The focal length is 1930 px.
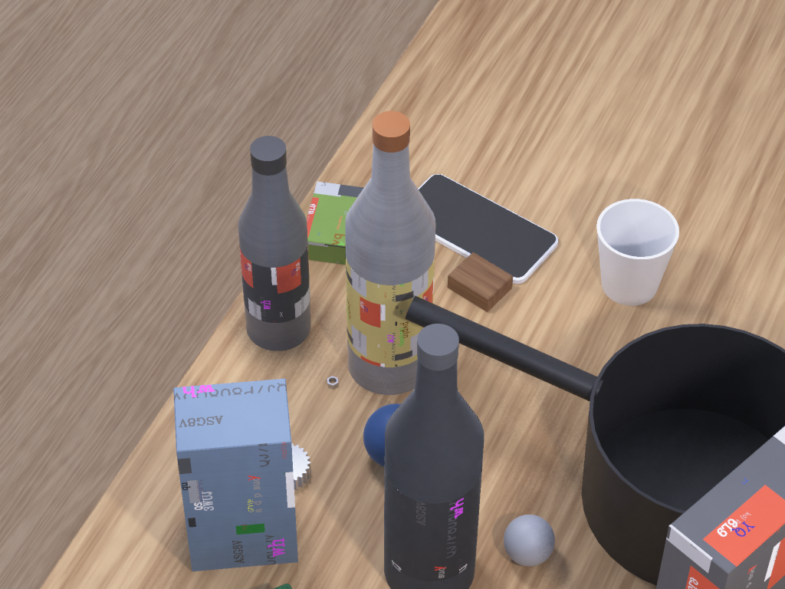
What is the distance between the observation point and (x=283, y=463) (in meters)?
1.512

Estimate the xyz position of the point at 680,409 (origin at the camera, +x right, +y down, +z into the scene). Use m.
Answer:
(0.256, 0.102, 1.723)

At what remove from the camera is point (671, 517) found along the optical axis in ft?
5.008

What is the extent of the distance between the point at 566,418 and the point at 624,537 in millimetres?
164

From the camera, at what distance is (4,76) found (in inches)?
131.89

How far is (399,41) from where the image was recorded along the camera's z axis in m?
3.416

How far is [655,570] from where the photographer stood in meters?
1.592

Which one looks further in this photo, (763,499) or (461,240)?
(461,240)

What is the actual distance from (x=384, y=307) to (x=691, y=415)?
0.977ft

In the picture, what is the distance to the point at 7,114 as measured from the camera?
3.288 m

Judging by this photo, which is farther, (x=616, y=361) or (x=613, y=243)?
(x=613, y=243)

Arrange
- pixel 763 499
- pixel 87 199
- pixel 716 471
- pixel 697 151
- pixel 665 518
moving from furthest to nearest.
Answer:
pixel 87 199, pixel 697 151, pixel 716 471, pixel 665 518, pixel 763 499

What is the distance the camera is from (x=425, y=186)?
6.217ft

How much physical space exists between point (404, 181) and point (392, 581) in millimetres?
329

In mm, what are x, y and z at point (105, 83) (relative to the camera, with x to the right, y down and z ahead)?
(-496, -363, 3339)

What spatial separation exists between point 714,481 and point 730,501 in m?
0.354

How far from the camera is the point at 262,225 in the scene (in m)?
1.654
